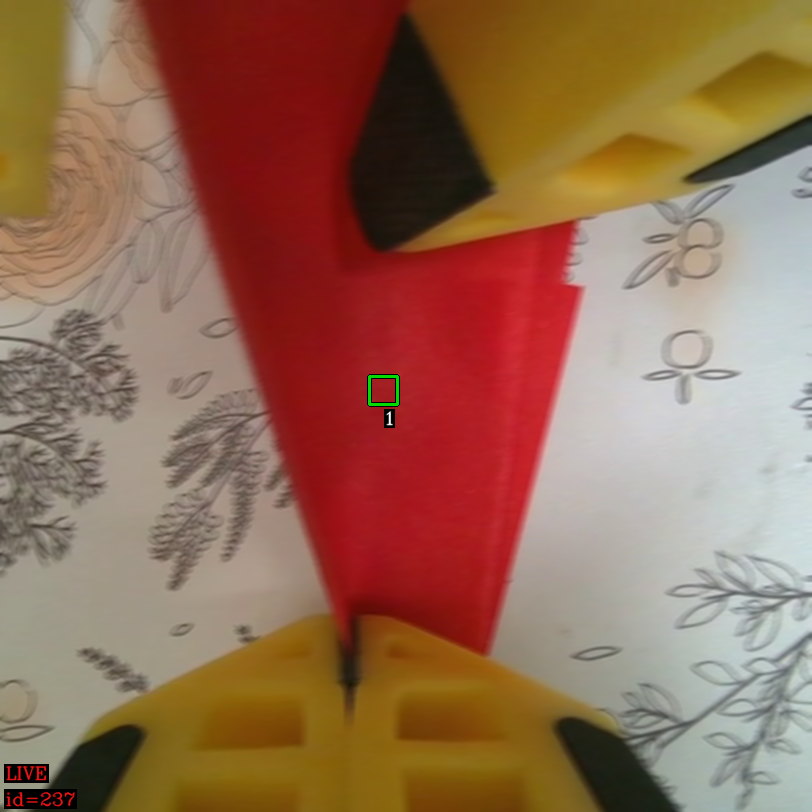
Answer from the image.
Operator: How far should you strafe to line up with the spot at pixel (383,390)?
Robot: right: 0.5cm
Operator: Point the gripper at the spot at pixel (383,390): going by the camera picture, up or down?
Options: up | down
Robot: up
